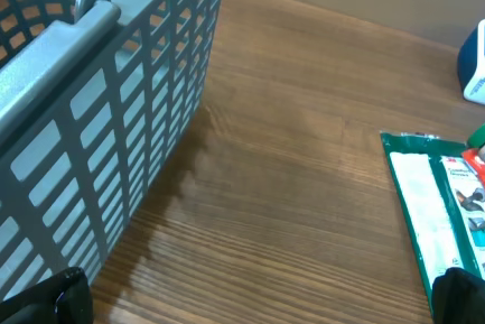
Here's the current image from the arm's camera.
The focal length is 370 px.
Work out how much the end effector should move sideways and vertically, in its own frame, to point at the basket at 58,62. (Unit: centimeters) Go 7.5 centimeters left and 4.6 centimeters up.
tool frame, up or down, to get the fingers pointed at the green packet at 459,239 Shift down.
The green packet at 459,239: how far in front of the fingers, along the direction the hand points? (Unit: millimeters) About 269 millimeters.
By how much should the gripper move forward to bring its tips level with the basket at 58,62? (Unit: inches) 2.4 inches or so.
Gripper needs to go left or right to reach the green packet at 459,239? Right, no doubt.
